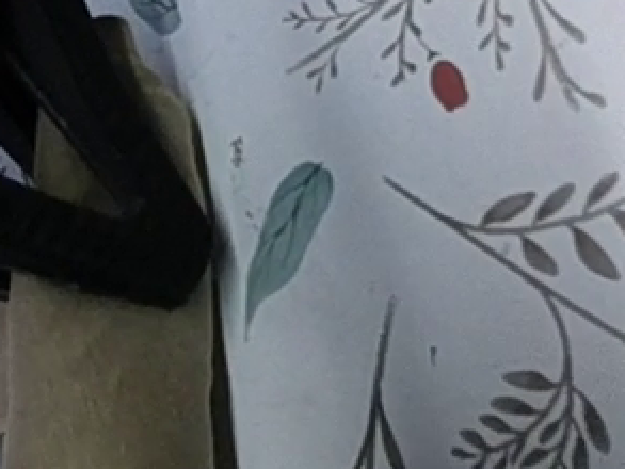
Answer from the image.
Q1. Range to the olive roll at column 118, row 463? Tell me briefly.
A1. Approximately 103 millimeters.

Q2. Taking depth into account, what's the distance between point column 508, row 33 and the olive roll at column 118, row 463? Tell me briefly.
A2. Roughly 86 millimeters in a straight line.

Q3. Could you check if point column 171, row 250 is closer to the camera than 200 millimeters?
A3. Yes.

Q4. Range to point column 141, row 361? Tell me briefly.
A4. Roughly 112 millimeters.

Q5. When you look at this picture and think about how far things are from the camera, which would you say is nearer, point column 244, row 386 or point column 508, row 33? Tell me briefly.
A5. Point column 508, row 33 is in front.

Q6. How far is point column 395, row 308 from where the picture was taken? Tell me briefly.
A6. About 109 millimeters.

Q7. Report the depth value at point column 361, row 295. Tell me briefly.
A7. Depth: 113 millimeters.

